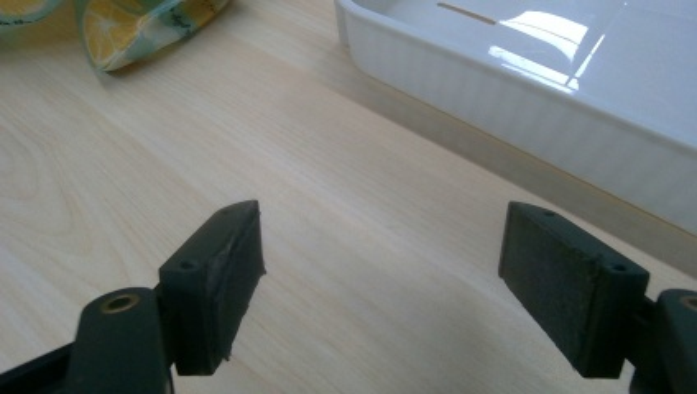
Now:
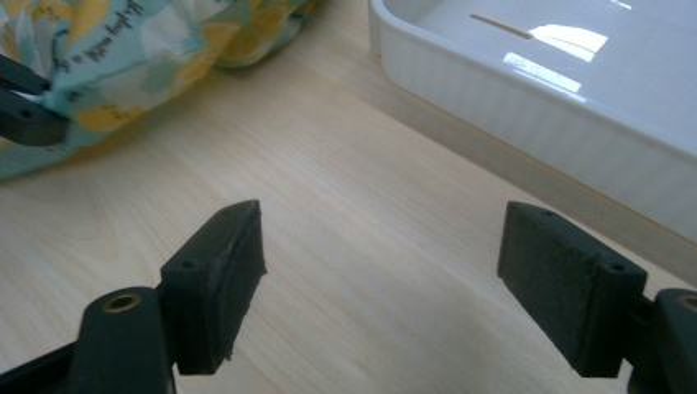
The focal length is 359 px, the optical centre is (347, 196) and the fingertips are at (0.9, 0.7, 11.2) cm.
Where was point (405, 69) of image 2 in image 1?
[375, 59]
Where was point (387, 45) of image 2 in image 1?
[354, 34]
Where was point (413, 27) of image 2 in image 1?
[383, 17]
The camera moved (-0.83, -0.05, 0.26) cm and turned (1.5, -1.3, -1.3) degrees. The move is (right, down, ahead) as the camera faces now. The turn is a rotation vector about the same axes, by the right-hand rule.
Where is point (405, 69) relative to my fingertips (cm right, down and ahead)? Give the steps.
In image 1: (375, 59)
Lens distortion: small
Corrected for the turn = (375, 59) rotated by (-1.5, 1.3, 1.3) degrees = (386, 70)
Shift in x = 386 − 405 = -19 px
Pixels from centre = 386 − 347 = 39 px
Depth = (focal length × move right − pixels from centre × move ahead) / shift = (359 × (-0.83) − 39 × 0.26) / (-19) = (-297.97 − 10.14) / (-19) = -308.11 / (-19) = 16.2 cm
Right of the camera = (x − centre x) × depth / focal length = (405 − 347) × 16.2 / 359 = 2.6 cm
Down from the camera = (y − centre y) × depth / focal length = (69 − 196) × 16.2 / 359 = -5.7 cm
Offset = (right, down, depth) − fingertips = (2.6, -5.7, 16.2) − (0.9, 0.7, 11.2) = (1.7, -6.4, 5.0) cm
If I closed now, would that point be between the fingertips? no
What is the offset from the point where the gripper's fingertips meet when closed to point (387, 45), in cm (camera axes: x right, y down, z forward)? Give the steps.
In image 1: (354, 34)
Lens distortion: small
Corrected for the turn = (354, 34) rotated by (-1.5, 1.3, 1.3) degrees = (366, 45)
Shift in x = 366 − 387 = -21 px
Pixels from centre = 366 − 347 = 19 px
Depth = (focal length × move right − pixels from centre × move ahead) / shift = (359 × (-0.83) − 19 × 0.26) / (-21) = (-297.97 − 4.94) / (-21) = -302.91 / (-21) = 14.4 cm
Right of the camera = (x − centre x) × depth / focal length = (387 − 347) × 14.4 / 359 = 1.6 cm
Down from the camera = (y − centre y) × depth / focal length = (45 − 196) × 14.4 / 359 = -6.1 cm
Offset = (right, down, depth) − fingertips = (1.6, -6.1, 14.4) − (0.9, 0.7, 11.2) = (0.7, -6.8, 3.2) cm
If I closed now, would that point be between the fingertips? no
